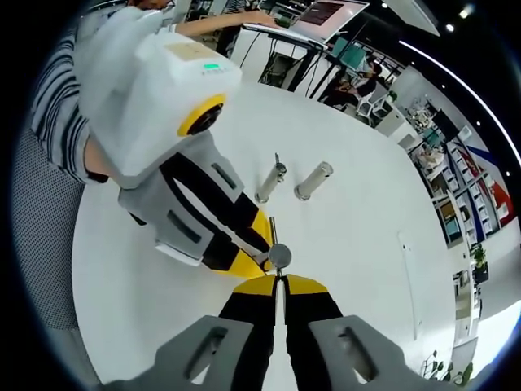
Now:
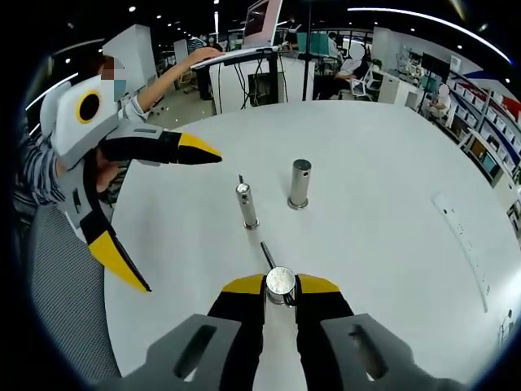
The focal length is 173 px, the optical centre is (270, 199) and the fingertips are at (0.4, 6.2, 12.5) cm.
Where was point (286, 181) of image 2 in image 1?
[299, 171]
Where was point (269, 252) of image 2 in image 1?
[275, 228]
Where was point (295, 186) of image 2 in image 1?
[310, 180]
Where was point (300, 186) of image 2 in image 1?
[314, 182]
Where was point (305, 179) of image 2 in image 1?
[323, 179]
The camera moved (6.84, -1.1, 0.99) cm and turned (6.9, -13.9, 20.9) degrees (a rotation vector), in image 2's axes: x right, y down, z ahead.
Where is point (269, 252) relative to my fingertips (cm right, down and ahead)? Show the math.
Same point in image 1: (275, 228)
Lens distortion: small
With the camera's turn undone = (275, 228) rotated by (-6.9, 13.9, -20.9) degrees = (333, 239)
Parallax in x = 333 - 269 = 64 px
Pixels from centre = 333 - 270 = 63 px
Depth = (focal length × move right - pixels from centre × move ahead) / parallax = (173 × 6.84 - 63 × 0.99) / 64 = (1183.32 - 62.37) / 64 = 1120.95 / 64 = 17.5 cm
Right of the camera ≈ -0.1 cm
Down from the camera ≈ 5.6 cm
From the fingertips = (right, down, depth) - fingertips = (-0.1, 5.6, 17.5) - (0.4, 6.2, 12.5) = (-0.5, -0.6, 5.0) cm
Between the fingers? no
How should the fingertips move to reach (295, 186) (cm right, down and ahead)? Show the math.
Same point in image 1: (310, 180)
Lens distortion: small
With the camera's turn undone = (310, 180) rotated by (-6.9, 13.9, -20.9) degrees = (349, 178)
Parallax in x = 349 - 295 = 54 px
Pixels from centre = 349 - 270 = 79 px
Depth = (focal length × move right - pixels from centre × move ahead) / parallax = (173 × 6.84 - 79 × 0.99) / 54 = (1183.32 - 78.21) / 54 = 1105.11 / 54 = 20.5 cm
Right of the camera = (x - centre x) × depth / focal length = (295 - 270) × 20.5 / 173 = 3.0 cm
Down from the camera = (y - centre y) × depth / focal length = (186 - 199) × 20.5 / 173 = -1.5 cm
From the fingertips = (right, down, depth) - fingertips = (3.0, -1.5, 20.5) - (0.4, 6.2, 12.5) = (2.6, -7.7, 8.0) cm
Between the fingers? no
